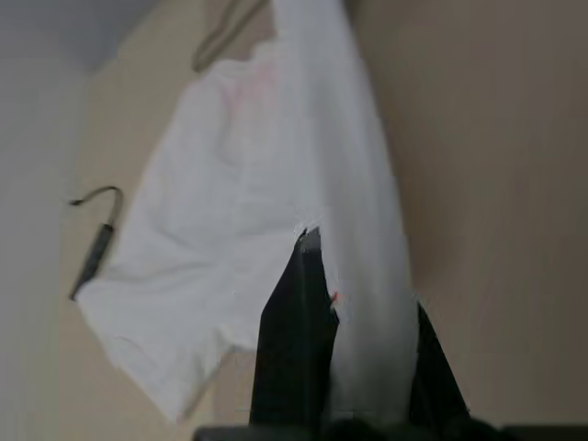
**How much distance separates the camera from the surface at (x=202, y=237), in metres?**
0.33m.

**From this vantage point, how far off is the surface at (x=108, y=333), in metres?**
Roughly 0.41m from the viewpoint.

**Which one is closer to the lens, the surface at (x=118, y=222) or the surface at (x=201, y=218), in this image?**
The surface at (x=201, y=218), it seems.

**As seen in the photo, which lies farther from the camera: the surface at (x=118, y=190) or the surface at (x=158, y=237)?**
The surface at (x=118, y=190) is more distant.

